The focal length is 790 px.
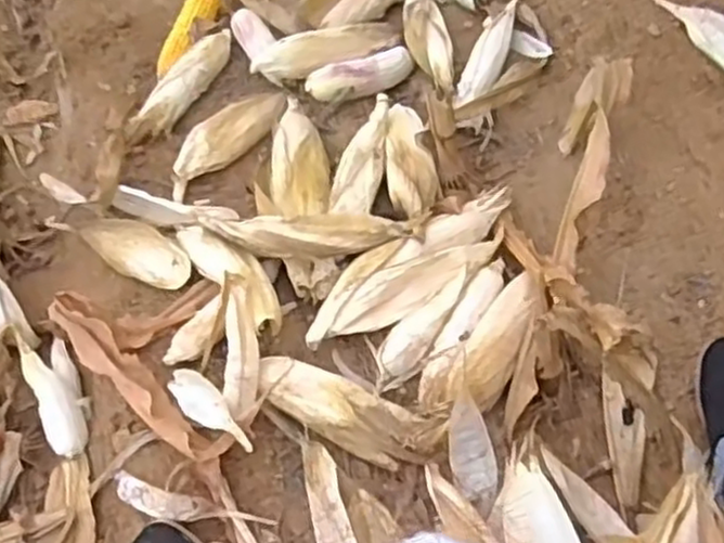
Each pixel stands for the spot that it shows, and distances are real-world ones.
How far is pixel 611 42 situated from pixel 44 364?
93.8cm

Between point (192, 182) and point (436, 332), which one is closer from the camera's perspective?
point (436, 332)

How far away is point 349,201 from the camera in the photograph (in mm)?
1099

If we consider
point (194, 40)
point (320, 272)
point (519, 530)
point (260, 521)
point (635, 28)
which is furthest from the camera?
point (194, 40)

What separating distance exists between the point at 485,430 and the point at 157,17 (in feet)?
3.295

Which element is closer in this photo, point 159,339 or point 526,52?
point 159,339

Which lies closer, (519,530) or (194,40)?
(519,530)

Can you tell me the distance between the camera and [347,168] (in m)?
1.128

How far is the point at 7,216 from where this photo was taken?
1269 millimetres

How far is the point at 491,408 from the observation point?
36.74 inches

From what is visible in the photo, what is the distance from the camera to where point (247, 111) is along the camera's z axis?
1236 millimetres

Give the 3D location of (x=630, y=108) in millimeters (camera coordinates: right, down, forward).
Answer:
(377, -227, 1116)

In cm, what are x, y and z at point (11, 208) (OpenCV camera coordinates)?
(-56.6, -10.0, 127.7)

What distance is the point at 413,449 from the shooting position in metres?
0.916

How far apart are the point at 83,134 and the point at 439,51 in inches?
23.51

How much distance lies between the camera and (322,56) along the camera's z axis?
1240 mm

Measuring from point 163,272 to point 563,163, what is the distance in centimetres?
59.0

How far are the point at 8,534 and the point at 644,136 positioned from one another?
0.978m

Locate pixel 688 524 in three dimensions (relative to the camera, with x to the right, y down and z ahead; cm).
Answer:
(30.7, 23.7, 73.0)

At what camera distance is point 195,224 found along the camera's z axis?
44.05 inches

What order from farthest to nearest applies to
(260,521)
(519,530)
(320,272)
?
(320,272) > (260,521) > (519,530)

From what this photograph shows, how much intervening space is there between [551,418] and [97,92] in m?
0.914

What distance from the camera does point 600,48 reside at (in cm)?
118.7
